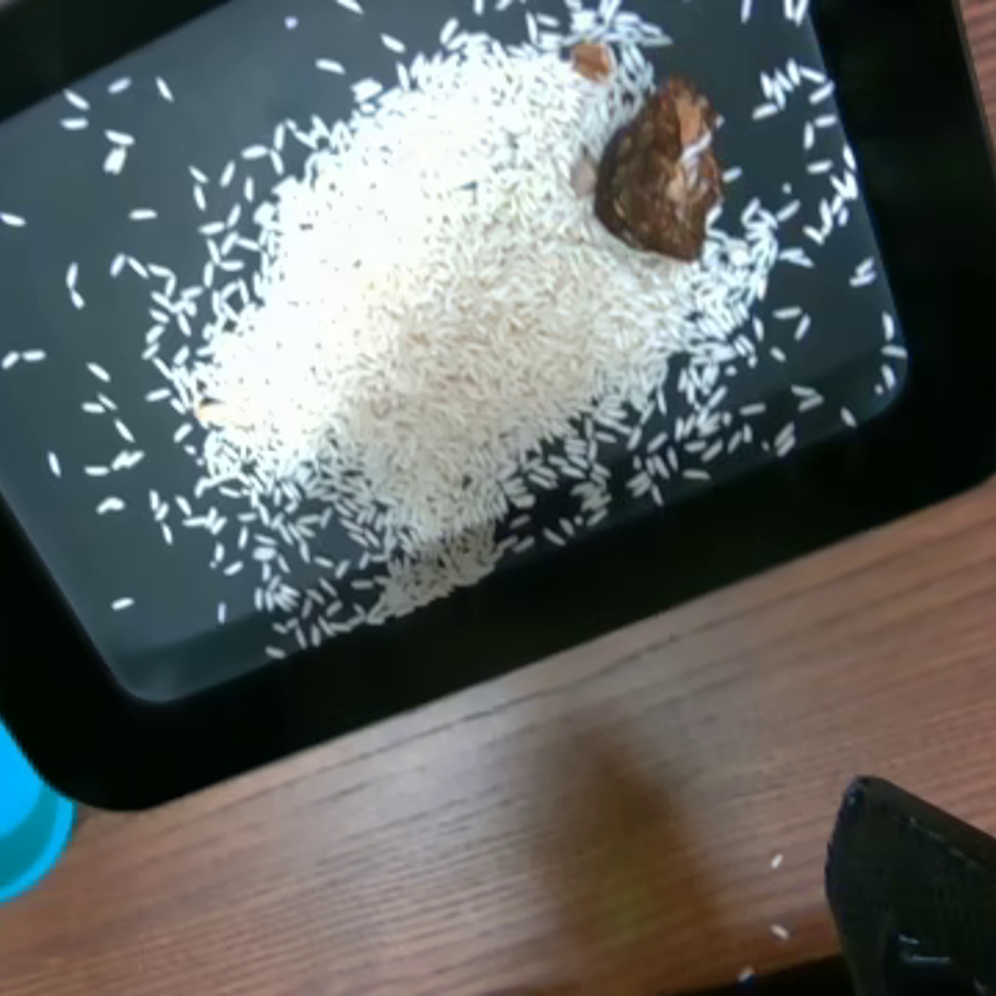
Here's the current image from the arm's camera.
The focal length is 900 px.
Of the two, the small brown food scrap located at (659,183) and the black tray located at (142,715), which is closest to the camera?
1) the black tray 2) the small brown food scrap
2)
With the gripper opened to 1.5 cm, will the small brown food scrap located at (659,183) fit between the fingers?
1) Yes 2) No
2)
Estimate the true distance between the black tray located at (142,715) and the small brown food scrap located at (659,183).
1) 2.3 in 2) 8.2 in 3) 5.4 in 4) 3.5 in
2)
